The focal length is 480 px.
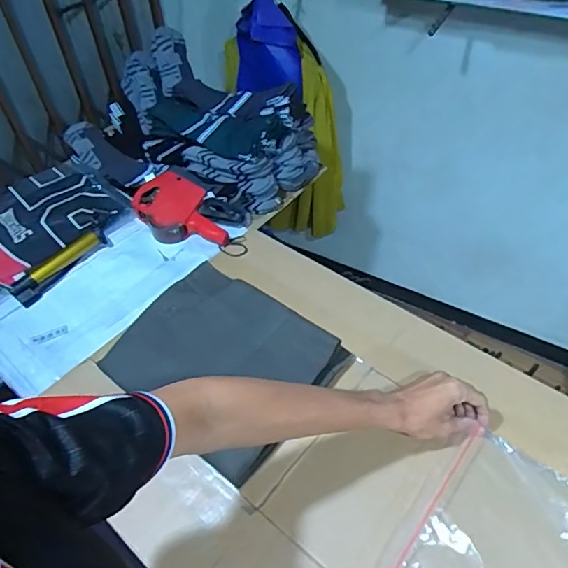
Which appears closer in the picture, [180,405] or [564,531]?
[180,405]

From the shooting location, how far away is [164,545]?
0.571m

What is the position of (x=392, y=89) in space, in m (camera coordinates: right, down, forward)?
(0.388, -0.699, 1.722)

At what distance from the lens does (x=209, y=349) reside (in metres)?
0.724

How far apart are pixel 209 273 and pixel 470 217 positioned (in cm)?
131.8

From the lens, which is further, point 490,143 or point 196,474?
point 490,143

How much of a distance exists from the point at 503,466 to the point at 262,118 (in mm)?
853

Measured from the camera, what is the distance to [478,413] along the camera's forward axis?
62.1cm

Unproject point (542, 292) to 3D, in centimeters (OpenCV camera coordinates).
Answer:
(93.5, 3.2, 173.8)

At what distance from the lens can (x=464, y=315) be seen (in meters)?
1.897

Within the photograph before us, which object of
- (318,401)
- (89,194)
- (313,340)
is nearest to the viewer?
(318,401)

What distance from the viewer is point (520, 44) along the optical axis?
145.7 cm

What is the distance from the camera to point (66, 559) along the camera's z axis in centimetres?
33.9

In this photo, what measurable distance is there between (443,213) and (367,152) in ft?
1.253

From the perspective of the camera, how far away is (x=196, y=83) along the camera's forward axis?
4.136ft

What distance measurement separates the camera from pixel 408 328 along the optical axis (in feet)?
2.421

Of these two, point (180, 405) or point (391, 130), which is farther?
point (391, 130)

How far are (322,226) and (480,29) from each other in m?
0.872

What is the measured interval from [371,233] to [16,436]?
1.800m

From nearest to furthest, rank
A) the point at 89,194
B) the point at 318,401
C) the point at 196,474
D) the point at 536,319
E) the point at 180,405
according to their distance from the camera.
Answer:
the point at 180,405 < the point at 318,401 < the point at 196,474 < the point at 89,194 < the point at 536,319

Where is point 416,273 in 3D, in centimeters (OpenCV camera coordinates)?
(53.9, -4.1, 195.4)

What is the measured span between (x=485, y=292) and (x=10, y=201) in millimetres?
1602

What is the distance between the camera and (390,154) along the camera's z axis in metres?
1.859
